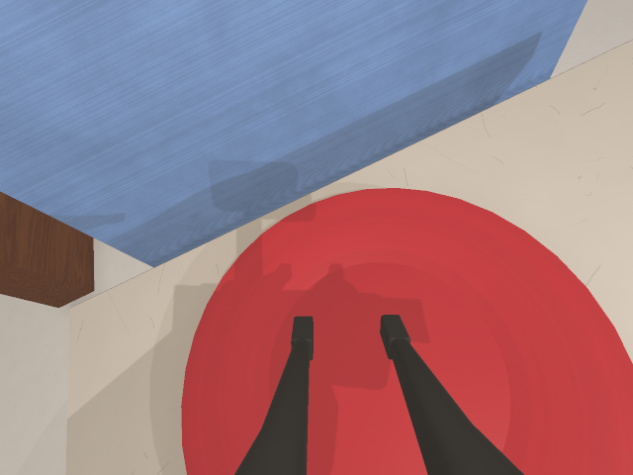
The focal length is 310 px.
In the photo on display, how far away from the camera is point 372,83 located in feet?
1.012

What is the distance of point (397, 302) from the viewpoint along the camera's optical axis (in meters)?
0.195

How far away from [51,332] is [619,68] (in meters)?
1.781

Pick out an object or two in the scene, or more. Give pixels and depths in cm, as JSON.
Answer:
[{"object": "plate", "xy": [453, 313], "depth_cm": 18.5}]

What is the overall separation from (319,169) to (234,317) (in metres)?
0.231

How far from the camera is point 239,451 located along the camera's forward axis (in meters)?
0.173

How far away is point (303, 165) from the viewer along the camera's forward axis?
0.367 metres

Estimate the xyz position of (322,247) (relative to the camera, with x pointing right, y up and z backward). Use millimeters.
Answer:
(4, -7, -217)

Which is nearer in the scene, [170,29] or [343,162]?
[170,29]

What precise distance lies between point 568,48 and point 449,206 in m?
1.659

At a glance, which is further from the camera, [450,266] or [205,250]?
[205,250]

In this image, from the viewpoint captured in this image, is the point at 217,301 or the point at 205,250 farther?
the point at 205,250

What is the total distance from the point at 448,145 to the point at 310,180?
0.619 ft

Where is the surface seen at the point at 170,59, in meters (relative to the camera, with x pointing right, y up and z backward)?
(-0.106, 0.129, -0.227)

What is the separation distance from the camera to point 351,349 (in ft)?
0.621

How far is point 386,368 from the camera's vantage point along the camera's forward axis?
0.180 metres

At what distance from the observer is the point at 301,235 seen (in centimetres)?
22.1

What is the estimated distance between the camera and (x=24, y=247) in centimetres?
111.8
